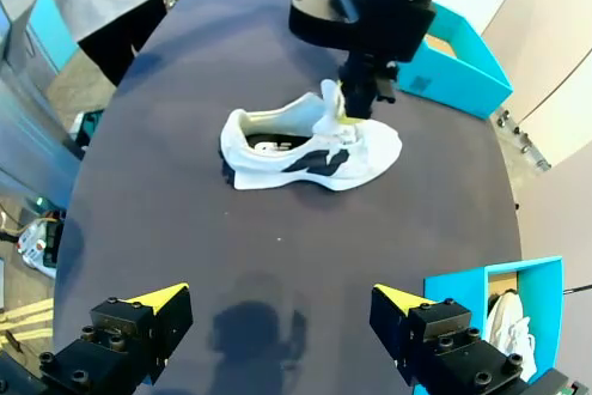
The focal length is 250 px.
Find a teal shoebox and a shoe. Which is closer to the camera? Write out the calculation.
Teal shoebox: at (469, 81), depth ≈ 41.1 cm
Shoe: at (325, 135), depth ≈ 32.2 cm
Depths: 32.2 < 41.1
Answer: shoe
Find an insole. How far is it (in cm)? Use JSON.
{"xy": [258, 141], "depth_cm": 36.7}
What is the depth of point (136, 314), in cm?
7.0
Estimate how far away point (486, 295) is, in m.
0.215
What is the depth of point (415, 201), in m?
0.404
